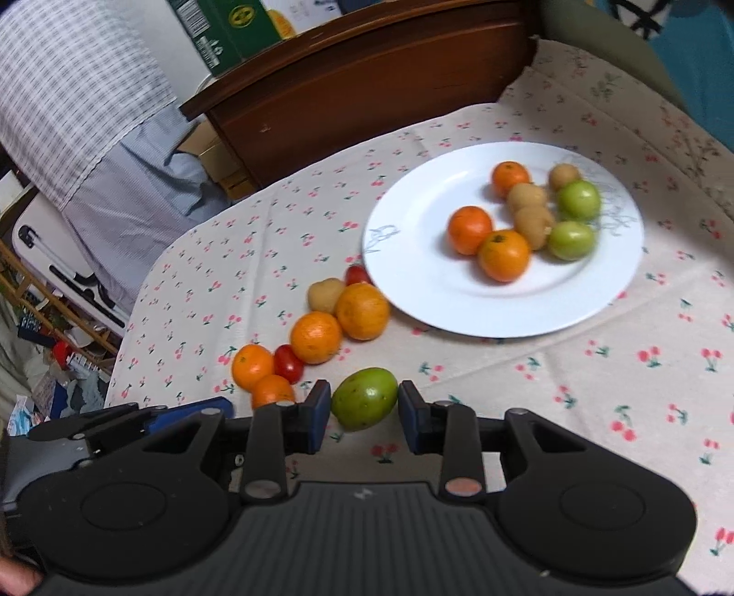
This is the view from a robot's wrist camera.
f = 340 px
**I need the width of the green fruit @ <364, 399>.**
Roughly 1.2 inches.

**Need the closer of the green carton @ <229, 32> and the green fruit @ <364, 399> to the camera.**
The green fruit.

